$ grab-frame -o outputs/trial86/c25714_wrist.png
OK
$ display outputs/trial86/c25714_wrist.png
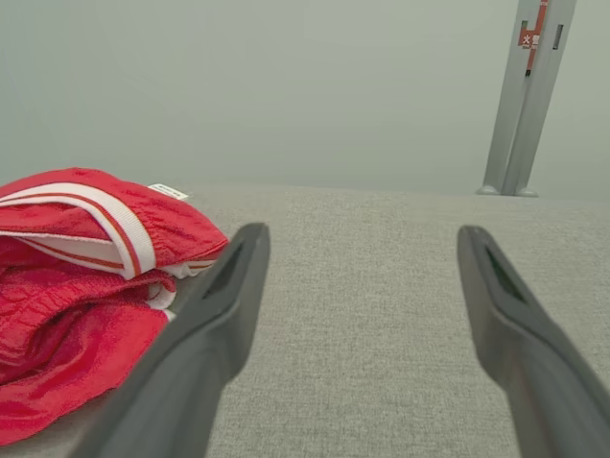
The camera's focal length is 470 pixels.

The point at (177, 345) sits 7.5 centimetres from the camera.
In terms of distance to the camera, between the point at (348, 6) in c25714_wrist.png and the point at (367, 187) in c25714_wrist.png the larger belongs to the point at (367, 187) in c25714_wrist.png.
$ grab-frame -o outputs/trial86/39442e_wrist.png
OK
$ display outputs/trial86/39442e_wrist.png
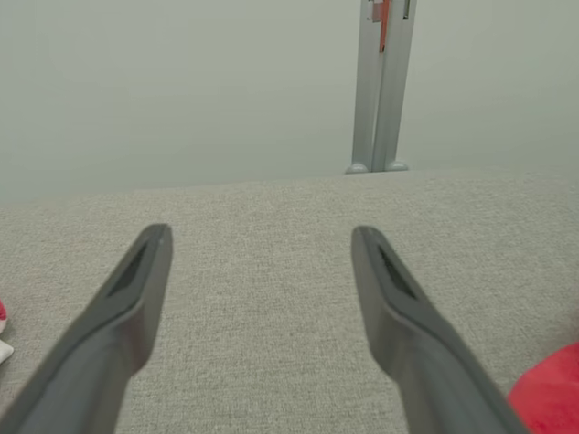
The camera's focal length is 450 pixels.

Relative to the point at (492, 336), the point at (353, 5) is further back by 37.9 centimetres.
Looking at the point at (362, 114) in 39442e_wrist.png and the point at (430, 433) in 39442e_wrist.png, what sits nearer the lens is the point at (430, 433) in 39442e_wrist.png.
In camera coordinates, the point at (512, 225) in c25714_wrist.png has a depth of 39.3 centimetres.
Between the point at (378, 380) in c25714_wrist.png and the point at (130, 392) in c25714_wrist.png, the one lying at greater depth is the point at (378, 380) in c25714_wrist.png.
